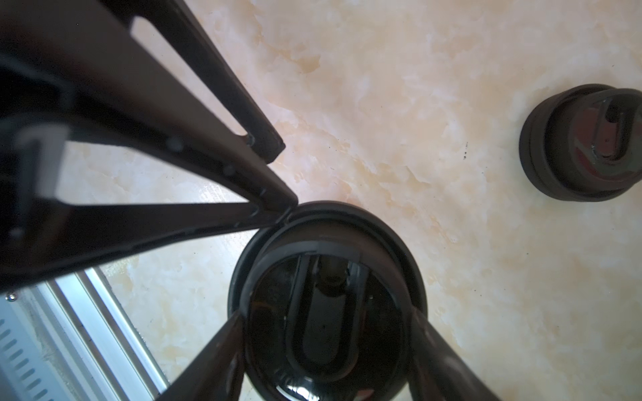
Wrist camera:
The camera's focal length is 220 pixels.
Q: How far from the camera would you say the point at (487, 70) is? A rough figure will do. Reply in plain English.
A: Seen from the camera, the point at (487, 70) lies at a depth of 192 mm.
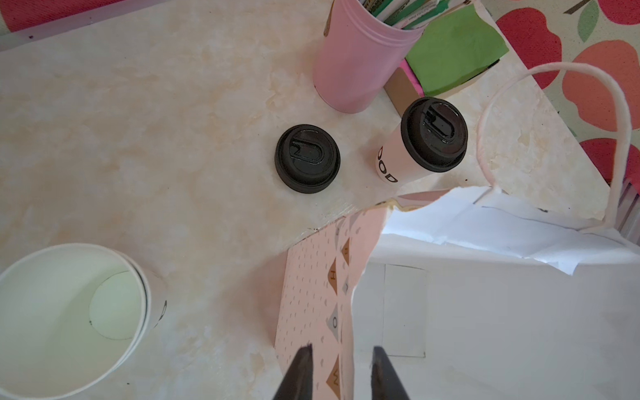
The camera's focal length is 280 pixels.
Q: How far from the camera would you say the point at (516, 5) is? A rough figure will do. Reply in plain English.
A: Seen from the camera, the point at (516, 5) lies at a depth of 591 mm.
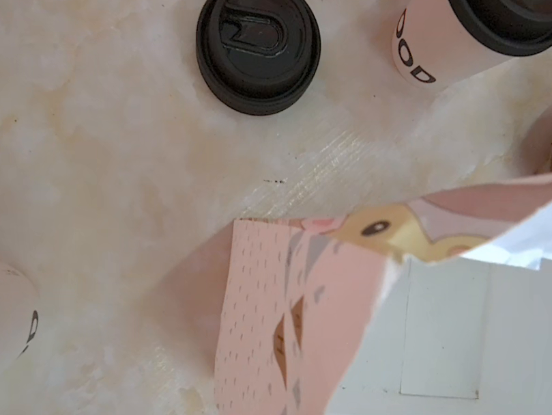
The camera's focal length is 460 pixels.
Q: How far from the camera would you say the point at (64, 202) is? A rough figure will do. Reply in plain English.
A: Seen from the camera, the point at (64, 202) lies at a depth of 318 mm.
